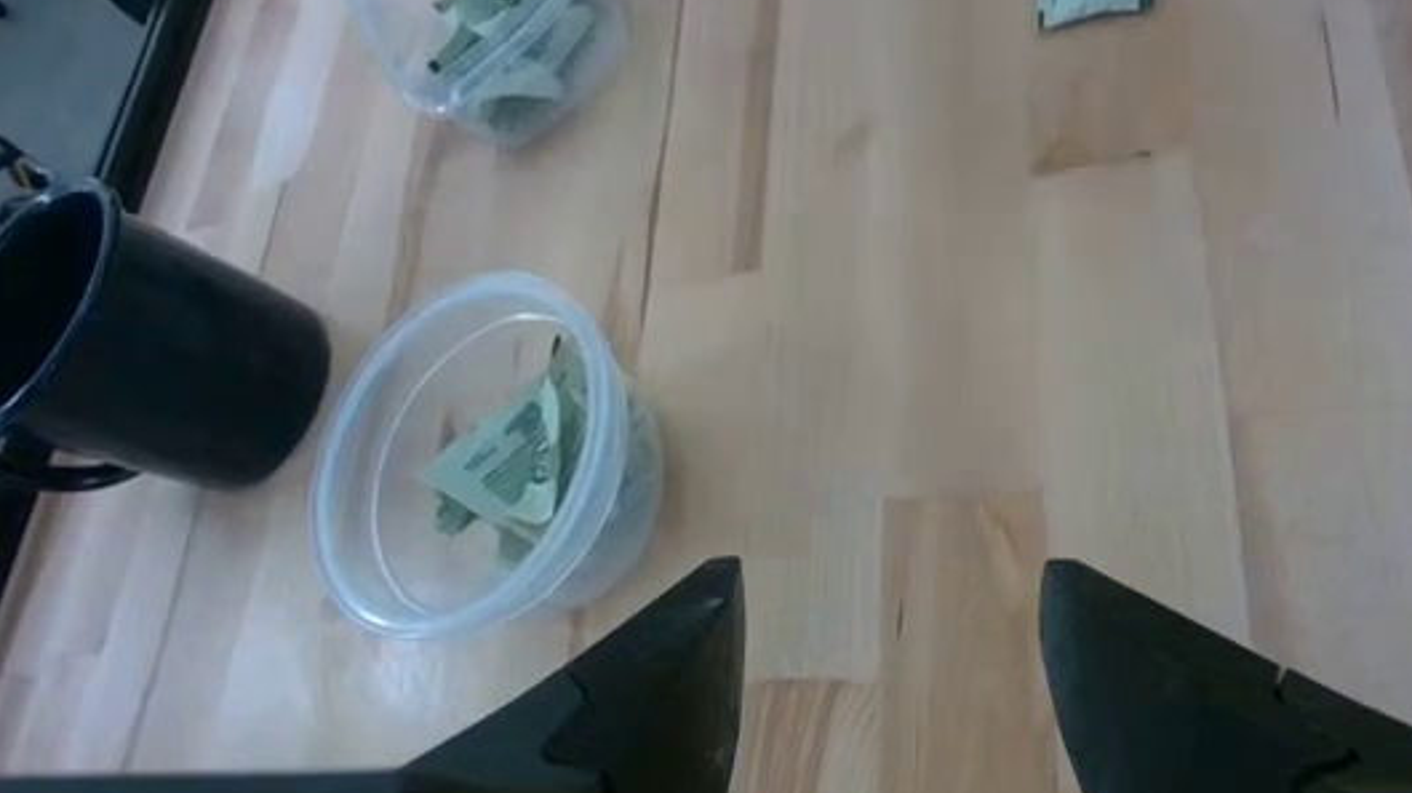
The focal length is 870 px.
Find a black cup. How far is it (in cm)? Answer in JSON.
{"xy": [142, 361], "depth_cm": 29.5}
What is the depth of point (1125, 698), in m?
0.083
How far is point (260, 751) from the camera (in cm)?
30.5
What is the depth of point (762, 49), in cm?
31.2
